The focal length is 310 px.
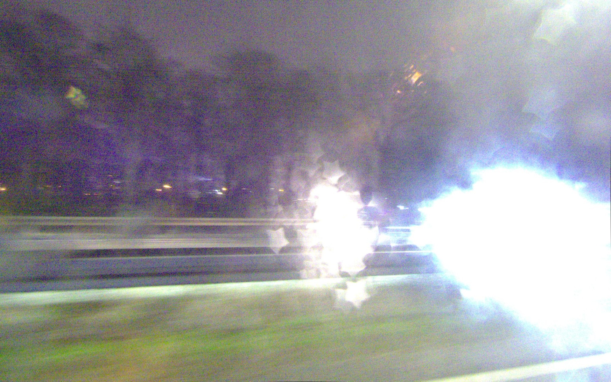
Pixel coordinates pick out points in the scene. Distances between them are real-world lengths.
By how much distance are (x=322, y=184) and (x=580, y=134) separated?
47.5 metres

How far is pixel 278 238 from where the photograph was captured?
41.1ft

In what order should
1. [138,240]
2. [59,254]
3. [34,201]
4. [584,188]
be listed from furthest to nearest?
[584,188] > [34,201] > [138,240] > [59,254]

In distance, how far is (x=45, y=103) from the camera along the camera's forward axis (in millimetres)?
24384

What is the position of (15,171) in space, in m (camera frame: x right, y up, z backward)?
(-19.31, 1.38, -20.68)

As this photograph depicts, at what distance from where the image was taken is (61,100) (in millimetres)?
25084

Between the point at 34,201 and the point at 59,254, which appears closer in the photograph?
the point at 59,254

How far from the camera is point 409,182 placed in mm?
35435

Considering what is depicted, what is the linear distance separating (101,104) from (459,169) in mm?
51757

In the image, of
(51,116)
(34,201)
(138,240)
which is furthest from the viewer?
(51,116)

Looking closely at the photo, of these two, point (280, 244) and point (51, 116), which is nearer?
point (280, 244)

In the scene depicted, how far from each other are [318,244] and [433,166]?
38715 mm

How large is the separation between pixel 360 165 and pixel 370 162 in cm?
80

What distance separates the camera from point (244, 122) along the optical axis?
18.8 meters

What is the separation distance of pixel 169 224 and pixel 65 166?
15.6 m

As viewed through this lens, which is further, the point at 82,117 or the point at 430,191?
the point at 430,191

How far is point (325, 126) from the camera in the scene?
652 inches

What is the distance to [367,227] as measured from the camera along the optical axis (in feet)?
35.8

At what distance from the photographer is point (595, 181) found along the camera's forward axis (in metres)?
24.4

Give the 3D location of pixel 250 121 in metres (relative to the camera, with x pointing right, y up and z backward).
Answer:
(-3.21, 3.86, -17.47)

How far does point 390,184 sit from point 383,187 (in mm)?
818

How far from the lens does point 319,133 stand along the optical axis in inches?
716

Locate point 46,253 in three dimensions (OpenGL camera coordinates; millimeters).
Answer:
(-6491, -1433, -7792)
